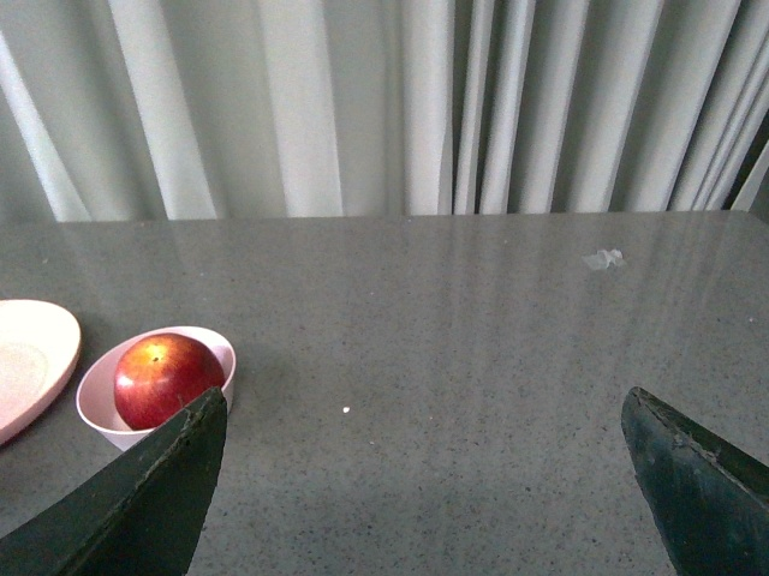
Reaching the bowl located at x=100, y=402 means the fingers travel 24 cm left, 20 cm down and 21 cm forward.
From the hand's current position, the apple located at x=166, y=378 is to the left.
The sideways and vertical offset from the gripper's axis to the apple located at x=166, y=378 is 16 cm left and 15 cm down.
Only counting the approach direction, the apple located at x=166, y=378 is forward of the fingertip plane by 19 cm.
